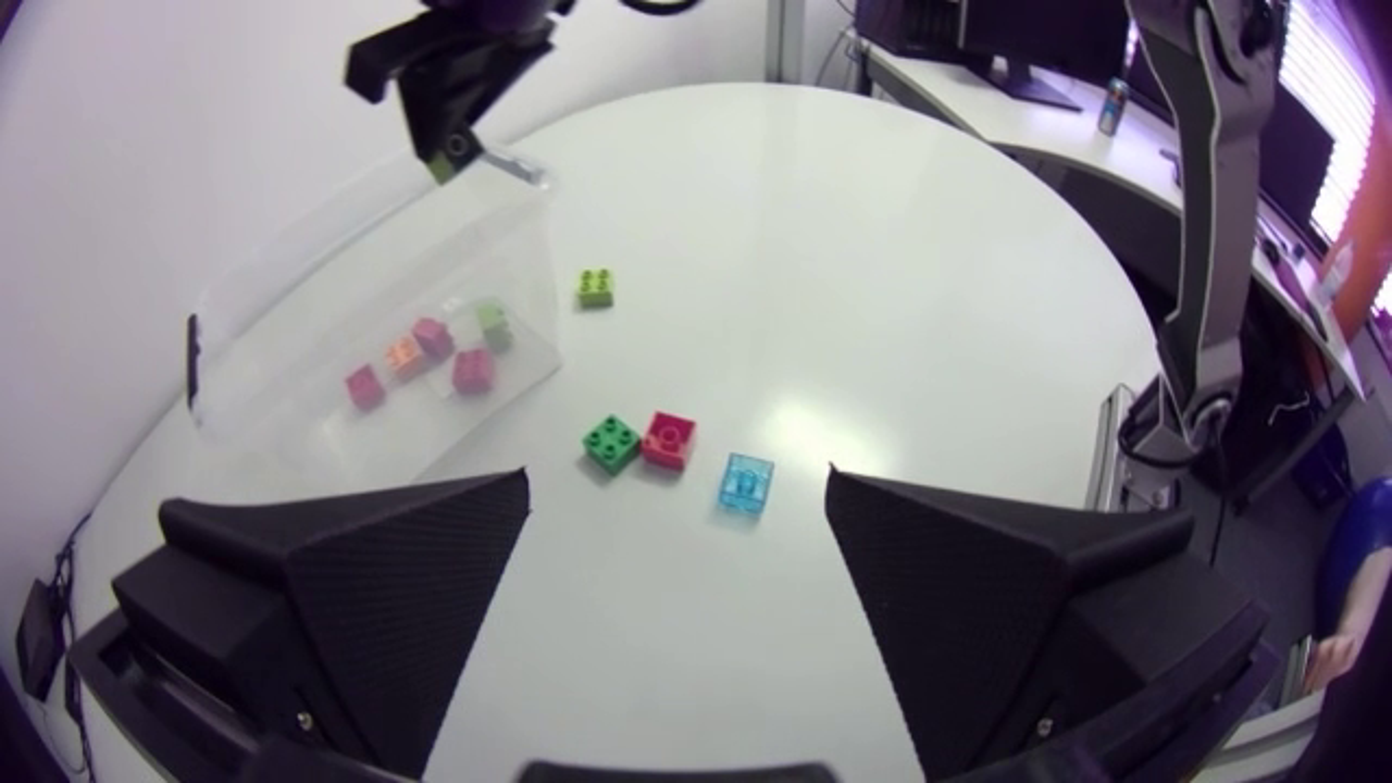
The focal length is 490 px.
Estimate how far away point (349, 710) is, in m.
0.040
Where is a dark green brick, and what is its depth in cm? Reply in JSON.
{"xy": [614, 442], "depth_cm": 34.9}
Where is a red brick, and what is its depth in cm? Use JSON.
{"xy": [668, 442], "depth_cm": 34.5}
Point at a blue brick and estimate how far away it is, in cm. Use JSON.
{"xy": [747, 488], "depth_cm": 32.2}
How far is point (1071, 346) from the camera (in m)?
0.404
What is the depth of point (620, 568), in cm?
30.7
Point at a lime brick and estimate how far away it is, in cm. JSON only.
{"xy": [597, 283], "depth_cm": 45.4}
